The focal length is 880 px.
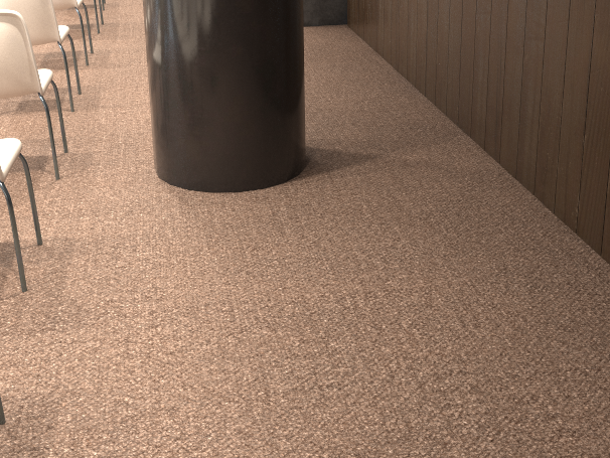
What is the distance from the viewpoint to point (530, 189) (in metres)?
4.23

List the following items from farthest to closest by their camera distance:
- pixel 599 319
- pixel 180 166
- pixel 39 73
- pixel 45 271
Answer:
1. pixel 39 73
2. pixel 180 166
3. pixel 45 271
4. pixel 599 319

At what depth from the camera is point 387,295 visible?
3359 mm

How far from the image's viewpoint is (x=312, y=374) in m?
2.90

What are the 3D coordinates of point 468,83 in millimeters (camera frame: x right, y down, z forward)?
(914, -815, 4908)

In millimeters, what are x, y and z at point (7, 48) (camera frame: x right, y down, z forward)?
(-1425, -857, 4102)

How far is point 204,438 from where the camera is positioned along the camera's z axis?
2613mm

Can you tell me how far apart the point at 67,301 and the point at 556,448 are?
5.86ft

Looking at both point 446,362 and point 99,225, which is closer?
point 446,362

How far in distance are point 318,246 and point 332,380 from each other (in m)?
0.96

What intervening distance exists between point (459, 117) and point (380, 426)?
2.82 m

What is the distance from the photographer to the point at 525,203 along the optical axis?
412cm

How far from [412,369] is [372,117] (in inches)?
105

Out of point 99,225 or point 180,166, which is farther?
point 180,166

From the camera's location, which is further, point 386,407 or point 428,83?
point 428,83

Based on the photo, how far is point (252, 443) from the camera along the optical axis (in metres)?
2.59

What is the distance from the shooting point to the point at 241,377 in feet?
9.46

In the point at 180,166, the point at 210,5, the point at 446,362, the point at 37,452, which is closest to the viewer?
the point at 37,452

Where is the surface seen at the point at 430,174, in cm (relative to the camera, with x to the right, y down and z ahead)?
(63, -28, 447)

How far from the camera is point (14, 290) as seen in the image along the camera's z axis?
134 inches

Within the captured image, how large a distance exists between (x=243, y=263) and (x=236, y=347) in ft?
2.04

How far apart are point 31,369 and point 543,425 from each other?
63.1 inches

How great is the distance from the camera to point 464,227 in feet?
12.8
